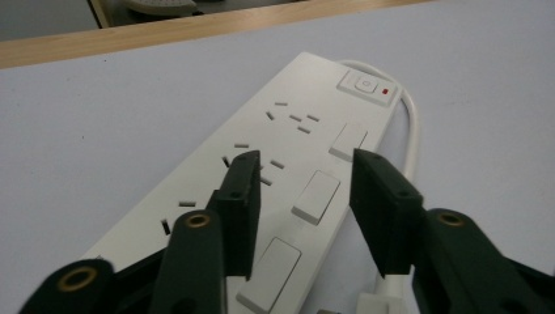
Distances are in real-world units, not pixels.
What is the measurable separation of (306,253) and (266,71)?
176 mm

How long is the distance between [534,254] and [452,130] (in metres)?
0.097

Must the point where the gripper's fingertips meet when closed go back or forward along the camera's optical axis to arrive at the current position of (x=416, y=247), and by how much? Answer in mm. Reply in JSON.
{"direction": "back", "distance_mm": 40}

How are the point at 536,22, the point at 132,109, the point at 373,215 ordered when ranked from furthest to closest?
the point at 536,22
the point at 132,109
the point at 373,215

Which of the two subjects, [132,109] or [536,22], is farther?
[536,22]

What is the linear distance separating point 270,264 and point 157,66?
0.205m

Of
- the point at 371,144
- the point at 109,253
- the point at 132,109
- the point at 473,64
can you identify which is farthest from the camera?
the point at 473,64

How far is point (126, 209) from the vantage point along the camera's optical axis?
0.156 m

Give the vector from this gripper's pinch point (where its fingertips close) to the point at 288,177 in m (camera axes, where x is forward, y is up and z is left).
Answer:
(0.033, -0.003, 0.004)

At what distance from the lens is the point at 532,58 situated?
297mm

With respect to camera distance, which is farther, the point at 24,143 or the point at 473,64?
the point at 473,64

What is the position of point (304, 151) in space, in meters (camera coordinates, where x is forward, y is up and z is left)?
(0.159, 0.003, -0.015)

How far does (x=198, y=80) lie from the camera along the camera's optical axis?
0.236 metres

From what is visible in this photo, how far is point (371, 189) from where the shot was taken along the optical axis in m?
0.086

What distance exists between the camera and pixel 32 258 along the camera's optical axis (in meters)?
0.137

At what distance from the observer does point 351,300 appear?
0.133m

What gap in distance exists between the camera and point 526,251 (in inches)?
6.08

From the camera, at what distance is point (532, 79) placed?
271mm

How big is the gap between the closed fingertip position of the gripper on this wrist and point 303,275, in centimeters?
4.1

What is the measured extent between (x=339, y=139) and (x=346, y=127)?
1.3 cm

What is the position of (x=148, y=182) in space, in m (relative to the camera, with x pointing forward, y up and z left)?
(0.169, -0.015, 0.077)

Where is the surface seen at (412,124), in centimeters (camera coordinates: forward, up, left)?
(20.1, 2.3, -9.6)

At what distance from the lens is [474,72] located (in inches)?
10.68

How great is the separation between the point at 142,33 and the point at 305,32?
0.184 metres

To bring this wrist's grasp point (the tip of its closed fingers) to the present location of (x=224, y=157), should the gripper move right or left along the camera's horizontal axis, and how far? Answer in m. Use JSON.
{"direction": "left", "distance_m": 0.038}

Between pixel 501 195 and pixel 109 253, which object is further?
pixel 501 195

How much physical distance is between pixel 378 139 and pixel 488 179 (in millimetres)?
84
